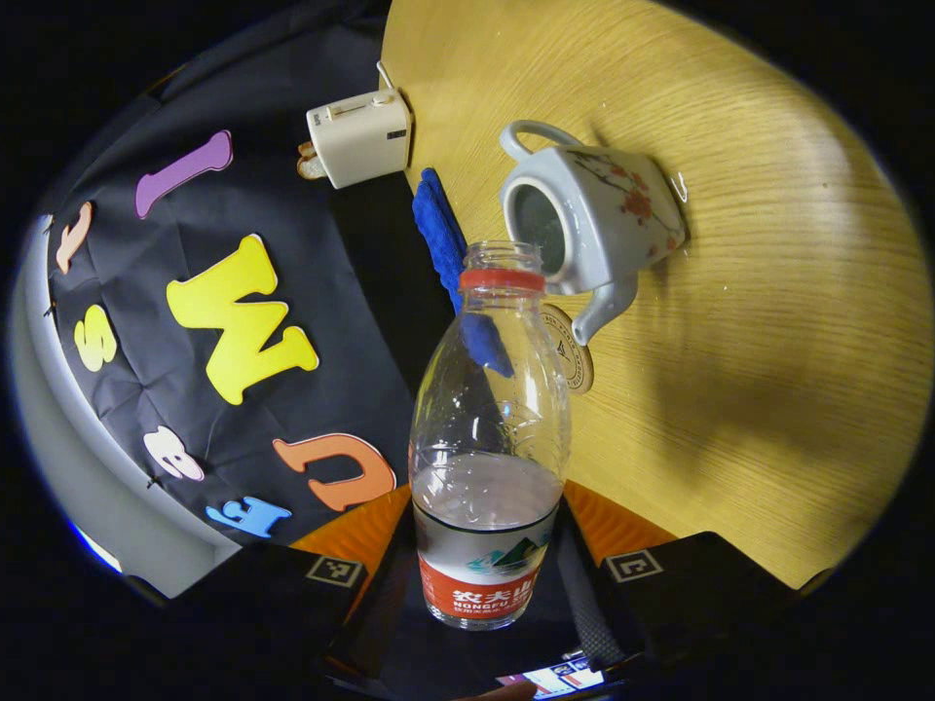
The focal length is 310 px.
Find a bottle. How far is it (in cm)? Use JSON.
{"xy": [491, 426], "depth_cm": 8.9}
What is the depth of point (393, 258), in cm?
57.6
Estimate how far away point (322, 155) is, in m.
0.302
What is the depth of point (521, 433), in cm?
9.0
